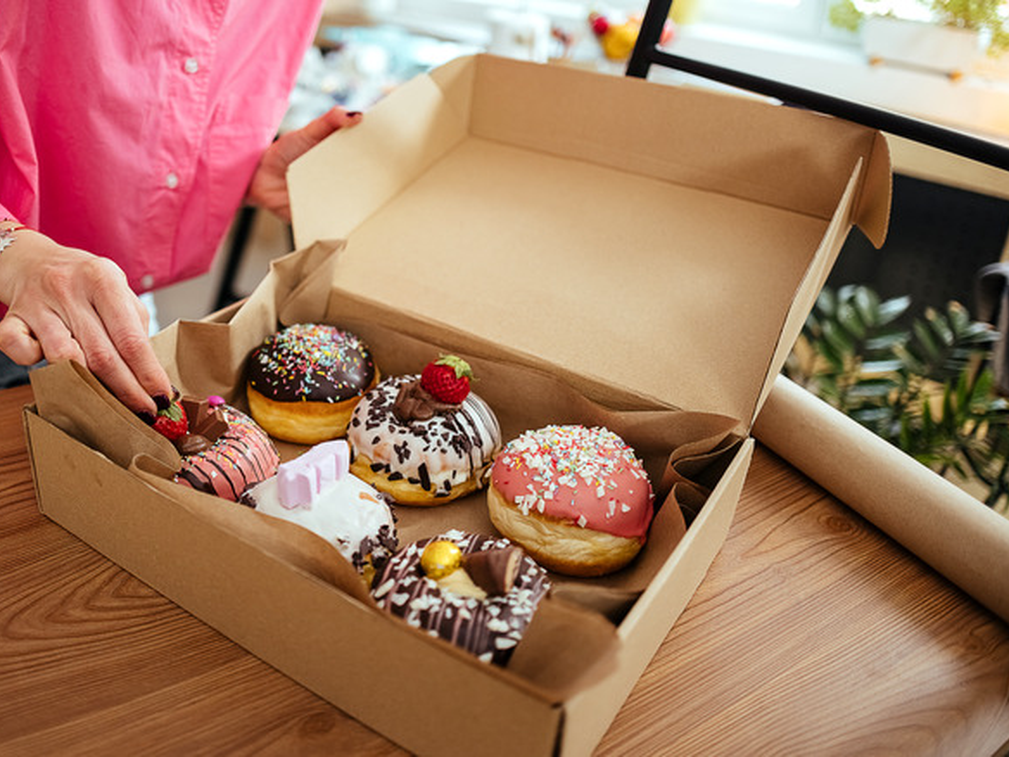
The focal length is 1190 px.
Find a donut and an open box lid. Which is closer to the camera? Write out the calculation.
Donut: pixel (463, 591), depth ≈ 57.2 cm
Open box lid: pixel (595, 222), depth ≈ 79.9 cm
Depths: 57.2 < 79.9
Answer: donut
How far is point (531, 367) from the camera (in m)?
0.728
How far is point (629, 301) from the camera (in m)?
0.737
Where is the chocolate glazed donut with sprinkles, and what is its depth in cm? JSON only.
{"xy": [308, 382], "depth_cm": 74.2}
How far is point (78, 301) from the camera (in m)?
0.627
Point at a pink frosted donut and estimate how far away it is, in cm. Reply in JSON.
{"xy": [572, 498], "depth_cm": 65.9}
